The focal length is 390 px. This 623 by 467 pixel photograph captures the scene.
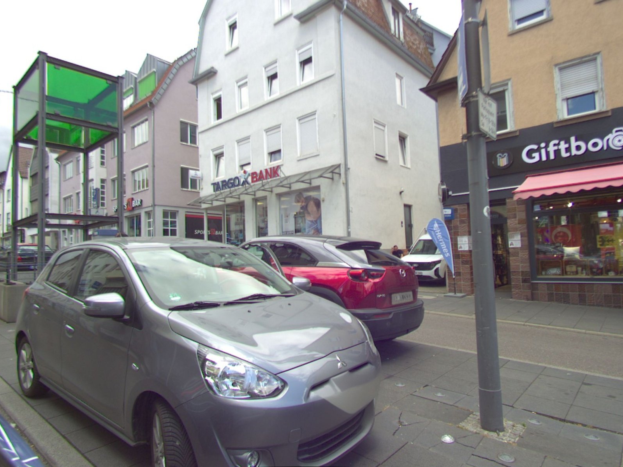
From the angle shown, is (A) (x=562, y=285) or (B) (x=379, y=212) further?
(B) (x=379, y=212)

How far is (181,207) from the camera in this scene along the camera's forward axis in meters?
25.1

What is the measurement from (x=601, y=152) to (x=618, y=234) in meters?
2.05

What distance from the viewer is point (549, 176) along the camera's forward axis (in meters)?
9.93

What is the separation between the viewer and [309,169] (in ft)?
51.0

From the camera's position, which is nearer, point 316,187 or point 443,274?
point 443,274

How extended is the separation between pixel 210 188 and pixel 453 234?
1275 cm

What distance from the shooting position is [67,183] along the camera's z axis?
113 feet

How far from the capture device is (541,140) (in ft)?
34.0

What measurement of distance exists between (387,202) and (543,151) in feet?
24.1

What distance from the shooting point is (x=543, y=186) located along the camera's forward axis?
29.0ft

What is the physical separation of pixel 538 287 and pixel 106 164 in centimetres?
2904

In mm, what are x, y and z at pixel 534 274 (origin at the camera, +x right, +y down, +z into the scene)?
(5914, 1045, 10392)

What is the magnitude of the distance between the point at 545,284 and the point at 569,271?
71 cm

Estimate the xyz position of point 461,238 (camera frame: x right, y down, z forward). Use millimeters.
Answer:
(4492, 152, 11676)

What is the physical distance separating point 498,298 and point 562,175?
3.57 metres

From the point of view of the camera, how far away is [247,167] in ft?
60.7

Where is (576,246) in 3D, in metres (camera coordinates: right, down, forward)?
(6.97, 0.34, 10.30)

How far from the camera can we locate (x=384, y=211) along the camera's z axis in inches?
660

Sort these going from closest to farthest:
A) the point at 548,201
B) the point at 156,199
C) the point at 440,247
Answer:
the point at 548,201, the point at 440,247, the point at 156,199

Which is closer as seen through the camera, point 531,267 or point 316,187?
point 531,267

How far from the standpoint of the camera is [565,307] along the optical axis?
938 cm

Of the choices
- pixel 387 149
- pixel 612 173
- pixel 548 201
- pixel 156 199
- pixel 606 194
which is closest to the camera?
pixel 612 173
